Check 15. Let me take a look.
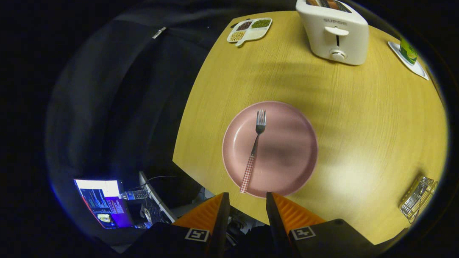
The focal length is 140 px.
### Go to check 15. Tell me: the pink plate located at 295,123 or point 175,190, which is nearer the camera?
the pink plate located at 295,123

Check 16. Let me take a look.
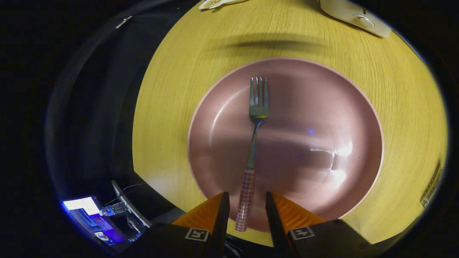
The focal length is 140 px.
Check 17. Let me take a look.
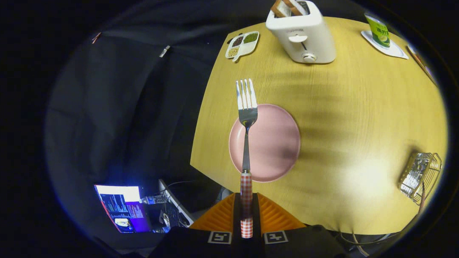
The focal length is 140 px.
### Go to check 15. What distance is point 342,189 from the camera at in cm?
17.3 centimeters

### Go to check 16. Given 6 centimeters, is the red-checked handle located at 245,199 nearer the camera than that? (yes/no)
no

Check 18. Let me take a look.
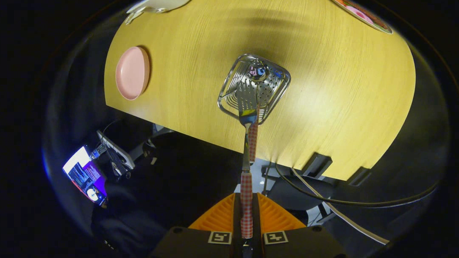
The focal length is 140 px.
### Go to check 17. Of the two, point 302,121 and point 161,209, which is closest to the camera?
point 302,121

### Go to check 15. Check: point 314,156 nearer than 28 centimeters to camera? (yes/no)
yes

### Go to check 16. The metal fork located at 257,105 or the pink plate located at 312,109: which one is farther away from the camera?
the metal fork

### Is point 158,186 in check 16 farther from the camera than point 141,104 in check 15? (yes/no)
no

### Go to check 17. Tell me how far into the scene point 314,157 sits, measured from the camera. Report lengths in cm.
26.5 centimeters

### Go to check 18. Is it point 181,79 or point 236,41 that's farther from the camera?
point 181,79

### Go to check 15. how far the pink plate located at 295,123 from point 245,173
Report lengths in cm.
16.2 centimeters

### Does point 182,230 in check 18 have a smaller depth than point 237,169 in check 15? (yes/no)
yes

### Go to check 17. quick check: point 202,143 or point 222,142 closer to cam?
point 222,142

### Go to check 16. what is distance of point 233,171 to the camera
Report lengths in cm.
16.9 centimeters

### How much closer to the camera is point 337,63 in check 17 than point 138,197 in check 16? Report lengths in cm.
39.3 centimeters

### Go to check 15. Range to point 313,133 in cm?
22.1 centimeters

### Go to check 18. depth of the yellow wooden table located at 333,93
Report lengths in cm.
19.9 centimeters

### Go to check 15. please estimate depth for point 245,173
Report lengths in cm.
29.1 centimeters

